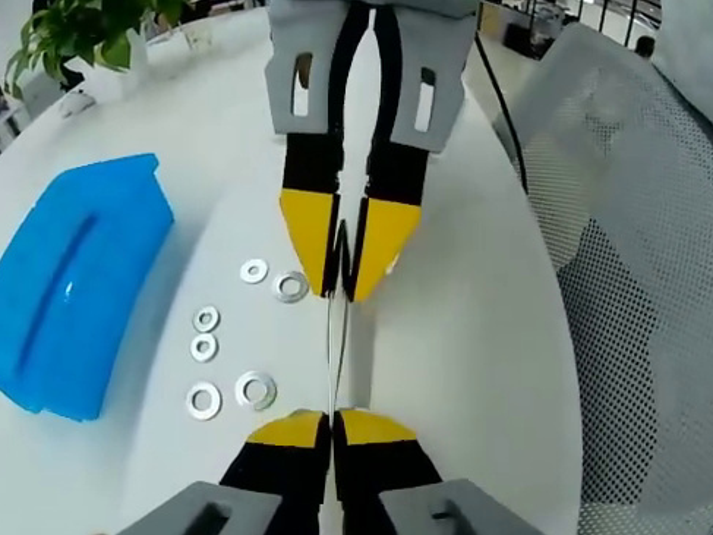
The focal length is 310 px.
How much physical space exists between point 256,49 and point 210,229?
500mm

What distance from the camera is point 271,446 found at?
0.253 feet

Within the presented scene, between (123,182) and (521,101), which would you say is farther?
(521,101)

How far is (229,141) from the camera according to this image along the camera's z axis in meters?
0.25

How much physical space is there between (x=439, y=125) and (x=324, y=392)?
12.2 centimetres

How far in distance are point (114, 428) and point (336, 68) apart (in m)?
0.20

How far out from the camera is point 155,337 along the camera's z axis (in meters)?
0.14

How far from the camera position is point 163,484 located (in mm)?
96

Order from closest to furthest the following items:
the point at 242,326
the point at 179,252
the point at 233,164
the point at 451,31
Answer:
the point at 451,31 → the point at 242,326 → the point at 179,252 → the point at 233,164

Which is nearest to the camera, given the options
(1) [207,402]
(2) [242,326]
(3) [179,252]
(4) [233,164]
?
(1) [207,402]

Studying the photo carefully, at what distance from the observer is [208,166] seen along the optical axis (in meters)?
0.23

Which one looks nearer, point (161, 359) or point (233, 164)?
point (161, 359)

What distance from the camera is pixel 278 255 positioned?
17.6 centimetres

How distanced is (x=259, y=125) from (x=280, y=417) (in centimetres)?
25.9

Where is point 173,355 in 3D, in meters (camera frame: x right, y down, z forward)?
(-0.095, 0.046, 0.136)

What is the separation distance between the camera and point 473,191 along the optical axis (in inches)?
8.52

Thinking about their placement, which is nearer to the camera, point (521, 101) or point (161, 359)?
point (161, 359)

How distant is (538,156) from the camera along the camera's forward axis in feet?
0.80

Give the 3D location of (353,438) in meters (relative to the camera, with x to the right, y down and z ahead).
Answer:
(0.000, 0.053, 0.085)

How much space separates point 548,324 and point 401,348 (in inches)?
3.59

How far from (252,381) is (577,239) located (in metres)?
0.24

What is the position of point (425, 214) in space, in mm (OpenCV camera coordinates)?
(46, -35, 199)

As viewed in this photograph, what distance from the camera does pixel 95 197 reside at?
0.578ft
